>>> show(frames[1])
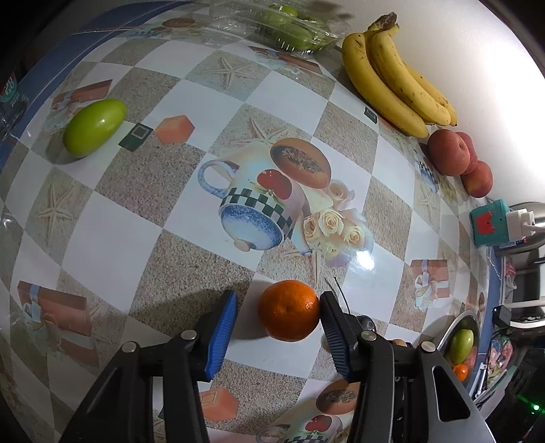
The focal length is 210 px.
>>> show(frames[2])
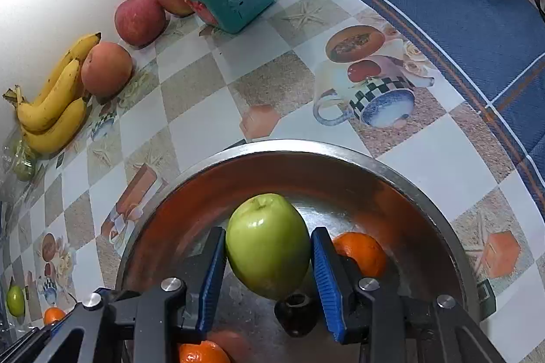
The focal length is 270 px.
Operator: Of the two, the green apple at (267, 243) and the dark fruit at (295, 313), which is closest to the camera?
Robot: The green apple
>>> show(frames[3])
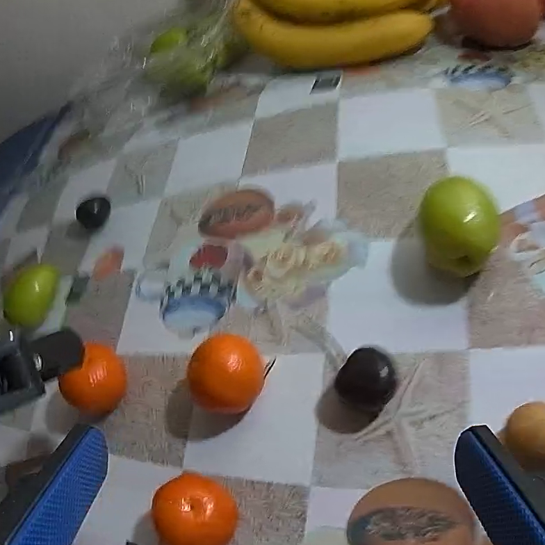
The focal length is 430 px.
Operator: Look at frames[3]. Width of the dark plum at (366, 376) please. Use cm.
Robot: 2.5 cm
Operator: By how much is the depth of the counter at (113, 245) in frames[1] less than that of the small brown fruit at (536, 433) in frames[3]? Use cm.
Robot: 2.3 cm
